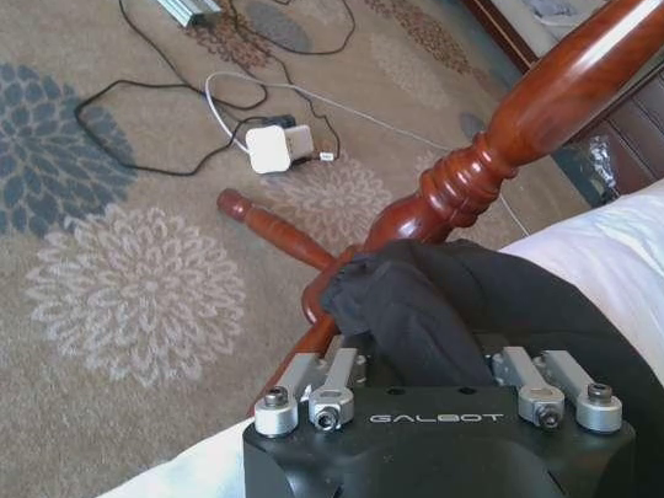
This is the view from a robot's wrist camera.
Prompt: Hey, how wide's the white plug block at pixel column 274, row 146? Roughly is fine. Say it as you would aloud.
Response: four inches

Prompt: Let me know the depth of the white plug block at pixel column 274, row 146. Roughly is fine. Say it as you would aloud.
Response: forty-three inches

